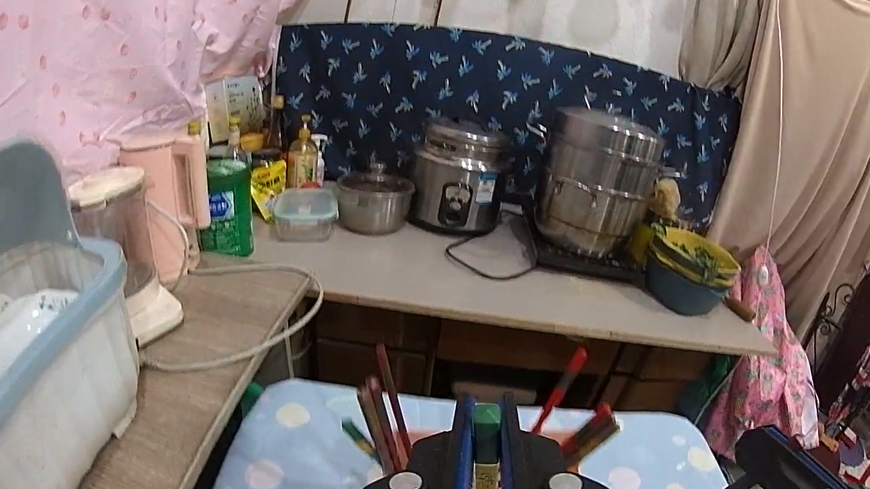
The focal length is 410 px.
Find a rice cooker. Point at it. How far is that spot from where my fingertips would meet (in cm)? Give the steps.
Where the fingertips would meet: at (485, 403), depth ≈ 13.1 cm
Rice cooker: at (460, 160), depth ≈ 90.2 cm
Forward = object depth − fingertip depth = 90.2 − 13.1 = 77.1 cm
Right of the fingertips ≈ -5.9 cm
Down from the fingertips ≈ -34.6 cm
Total distance = √(forward² + right² + down²) = √(77.1² + (-5.9)² + (-34.6)²) = 84.7 cm
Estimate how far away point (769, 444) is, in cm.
12.3
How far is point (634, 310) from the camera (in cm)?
85.8
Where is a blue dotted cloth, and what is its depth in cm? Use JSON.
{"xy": [279, 446], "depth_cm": 43.6}
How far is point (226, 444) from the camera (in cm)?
43.2
